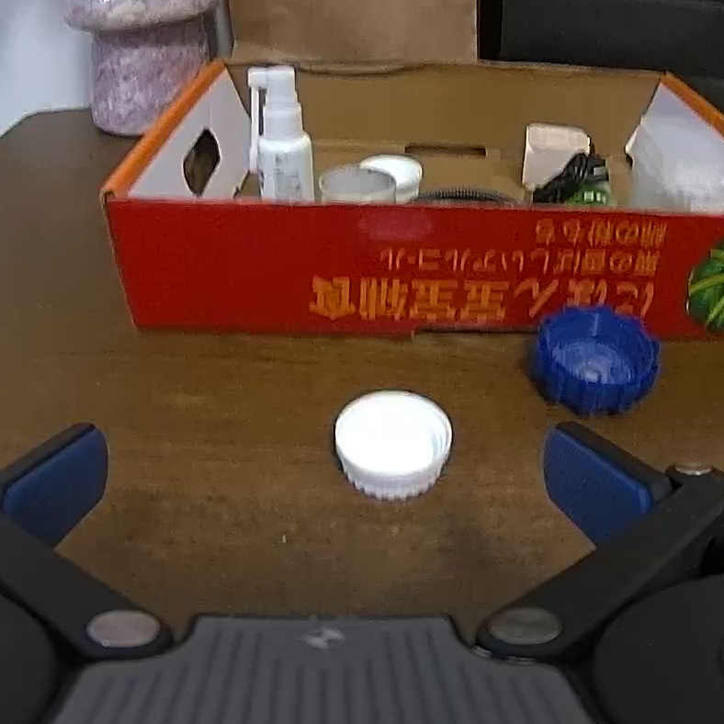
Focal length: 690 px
<question>Relative to the cardboard box located at [210, 257], tell me if the round white ribbed plastic cap located at [394, 440] is right or left in the image.</question>
<answer>right</answer>
<question>Is the round white ribbed plastic cap located at [394, 440] too wide for a 3.8 inches grip? Answer yes or no.</question>
<answer>no</answer>
<question>If someone slid the round white ribbed plastic cap located at [394, 440] over to the cardboard box located at [210, 257], would it travel up or down in the frame?</question>
<answer>up</answer>
